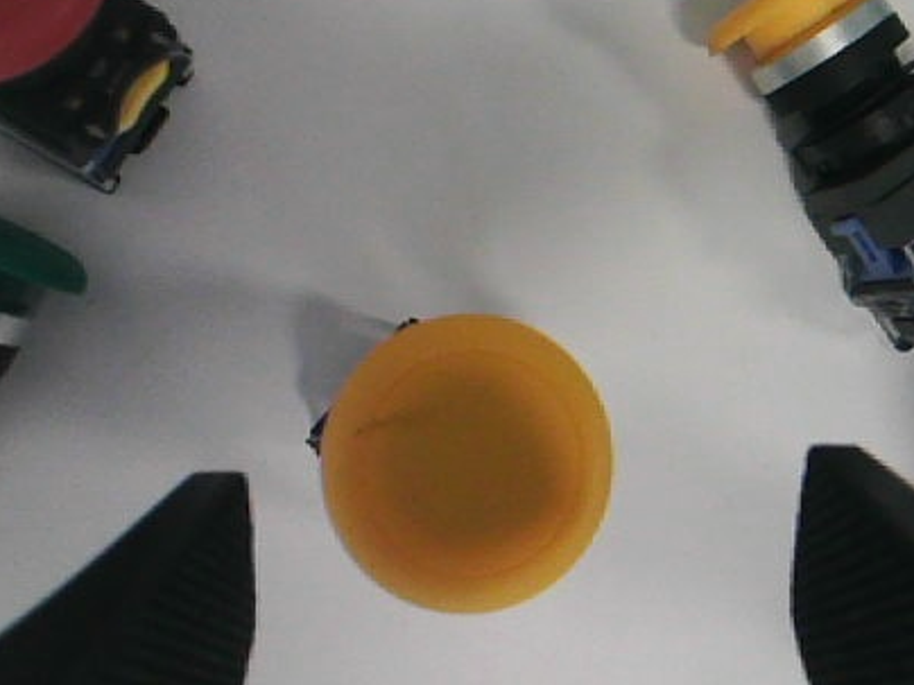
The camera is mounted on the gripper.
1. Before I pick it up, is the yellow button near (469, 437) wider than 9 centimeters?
no
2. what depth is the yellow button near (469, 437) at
146 millimeters
